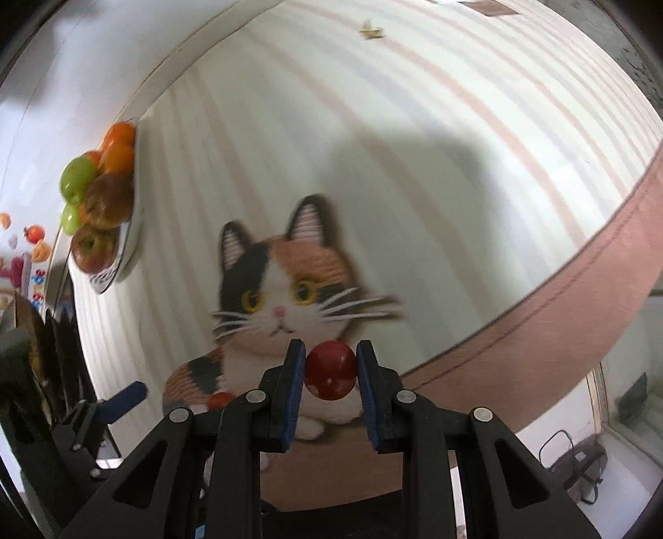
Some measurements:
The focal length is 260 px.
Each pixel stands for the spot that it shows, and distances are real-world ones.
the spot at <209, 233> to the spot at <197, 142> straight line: 0.11m
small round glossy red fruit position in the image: <330, 370>
